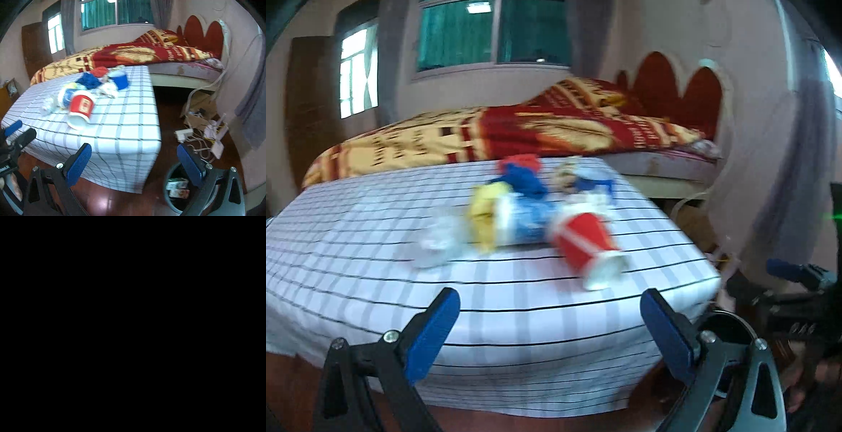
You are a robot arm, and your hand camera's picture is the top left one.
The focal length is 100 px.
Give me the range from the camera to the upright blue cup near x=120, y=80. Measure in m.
0.330
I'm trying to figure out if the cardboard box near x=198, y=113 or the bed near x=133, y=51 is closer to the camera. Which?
bed
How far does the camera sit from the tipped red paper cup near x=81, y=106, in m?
0.208
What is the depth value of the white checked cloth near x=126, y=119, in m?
0.236
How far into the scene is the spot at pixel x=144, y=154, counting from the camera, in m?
0.205
